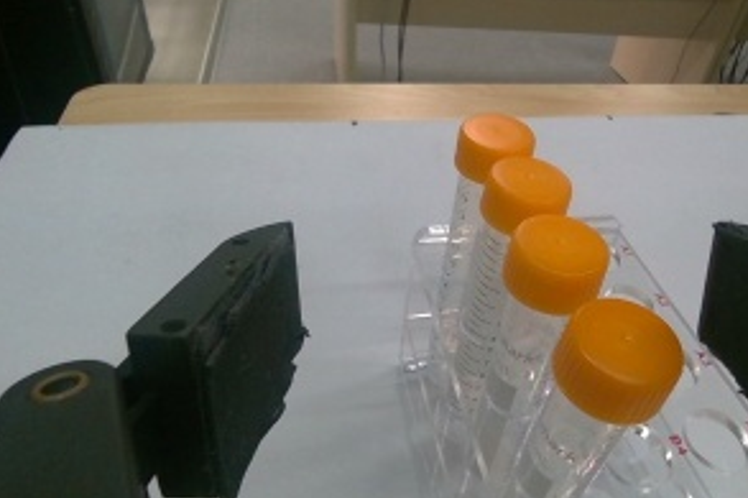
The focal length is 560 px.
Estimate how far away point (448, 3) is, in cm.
146.3
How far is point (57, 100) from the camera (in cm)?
116.5
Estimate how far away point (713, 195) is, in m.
0.368
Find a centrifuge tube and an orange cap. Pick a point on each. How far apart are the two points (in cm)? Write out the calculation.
Centrifuge tube: pixel (529, 187), depth ≈ 12.9 cm
Orange cap: pixel (619, 358), depth ≈ 9.3 cm
Difference in the image plane ≈ 3.4 cm
Depth difference = 12.9 − 9.3 = 3.6 cm
Straight-line distance = √(difference in the image plane² + depth difference²) = √(3.4² + 3.6²) = 5.0 cm
